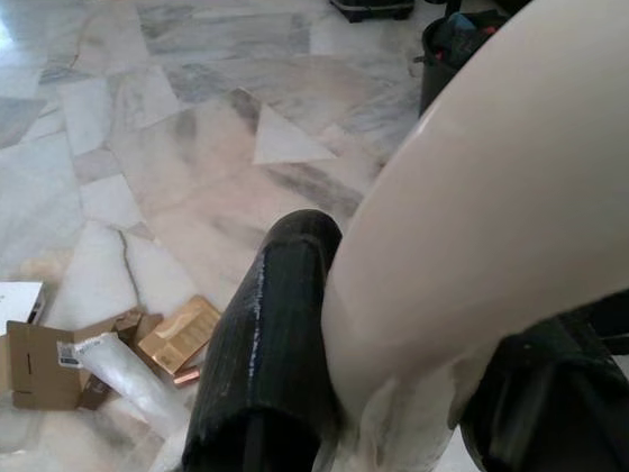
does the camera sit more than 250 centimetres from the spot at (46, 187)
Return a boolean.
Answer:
false
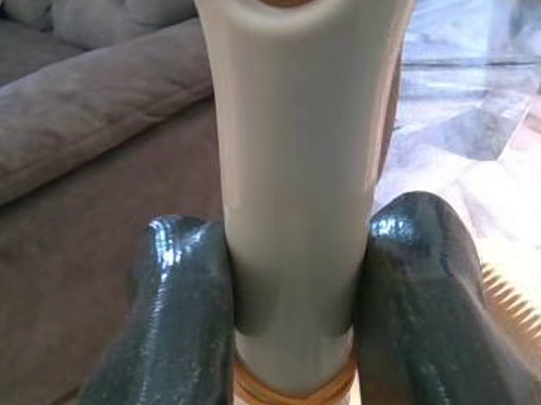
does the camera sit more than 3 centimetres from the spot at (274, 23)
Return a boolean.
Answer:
true
